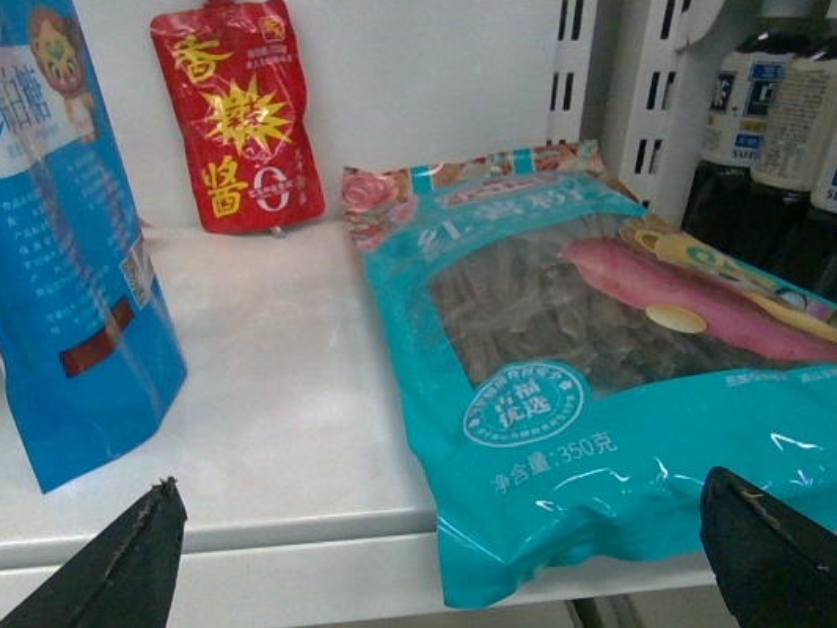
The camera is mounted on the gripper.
Q1. From the tips of the fingers, how far is it to the small red spouted pouch at pixel (233, 74)?
A1. My estimate: 416 millimeters.

Q2. How far must I push the gripper forward so the fingertips line up with the teal snack bag at pixel (589, 360)?
A2. 120 millimeters or so.

Q3. I'm aiming for the teal snack bag at pixel (589, 360): left or right from here?
A3. Right, as far as I can tell.

